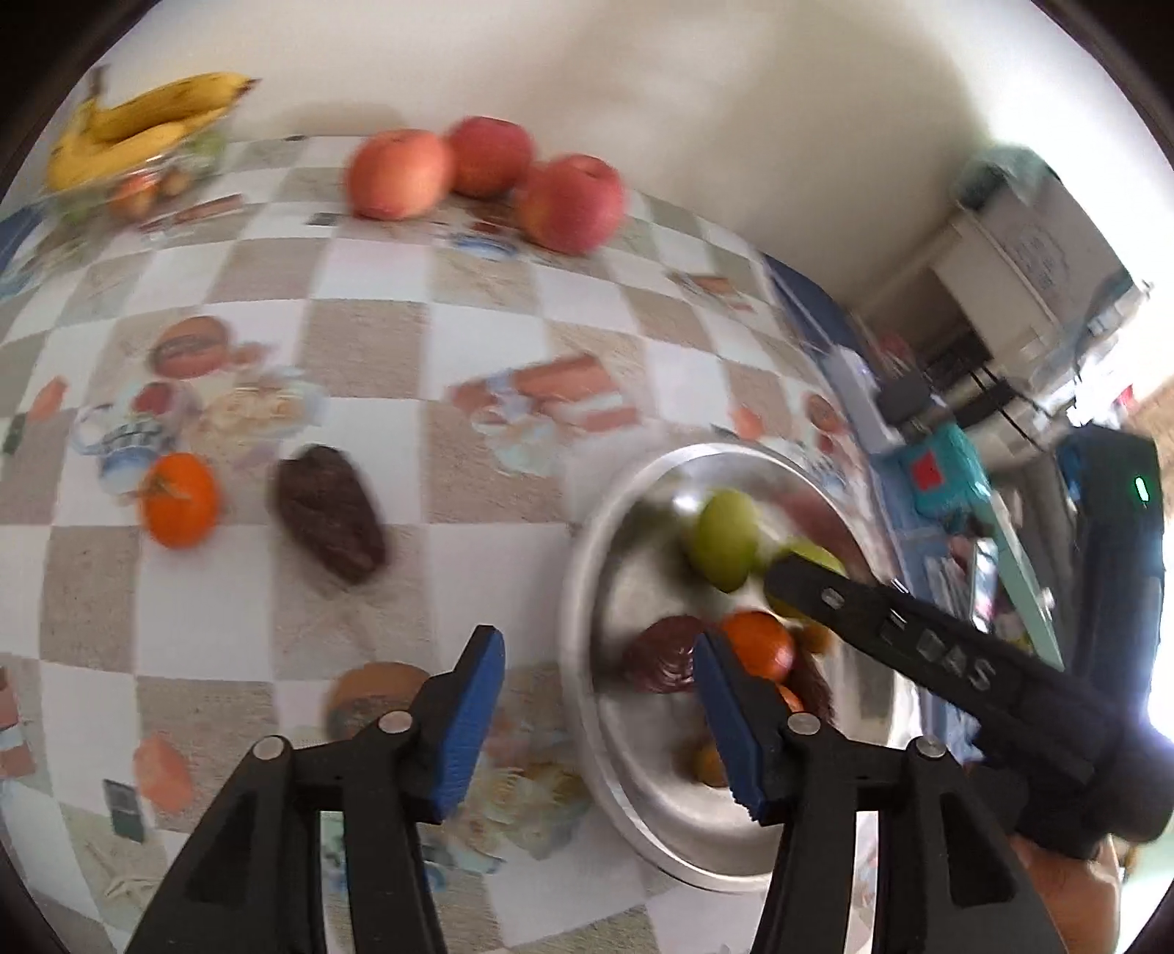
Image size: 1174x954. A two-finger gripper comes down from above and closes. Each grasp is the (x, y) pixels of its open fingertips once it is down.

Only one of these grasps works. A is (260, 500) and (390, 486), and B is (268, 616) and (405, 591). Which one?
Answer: A

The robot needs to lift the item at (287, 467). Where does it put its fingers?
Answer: [[267, 561], [396, 496]]

